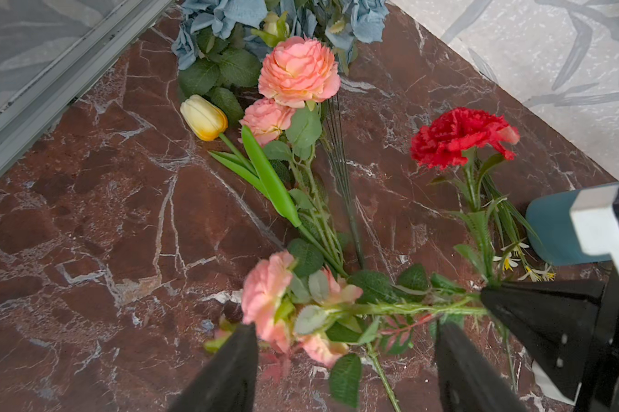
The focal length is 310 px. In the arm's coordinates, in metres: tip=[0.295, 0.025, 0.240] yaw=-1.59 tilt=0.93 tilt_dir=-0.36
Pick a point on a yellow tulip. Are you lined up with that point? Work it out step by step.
Yellow tulip: pixel (204, 117)
Going straight down, the gripper lands at: (260, 315)
Offset right in the image ≈ -0.064 m
Offset up in the image ≈ 0.165 m
Image right, in the arm's axes = (cos(yaw), sin(yaw)) = (cos(-1.59), sin(-1.59)) = (-0.019, -1.000)
Image up, in the arm's axes = (-sin(yaw), cos(yaw)) = (1.000, -0.019)
Move = offset right · image right + offset up · image up = -0.064 · (-0.019, -1.000) + 0.165 · (1.000, -0.019) = (0.166, 0.061) m
Target = tip + move = (0.295, 0.025) + (0.166, 0.061) = (0.461, 0.086) m
Distance to move = √(0.166² + 0.061²) = 0.177 m
Lined up (within 0.02 m)? 0.177 ≥ 0.02, so no
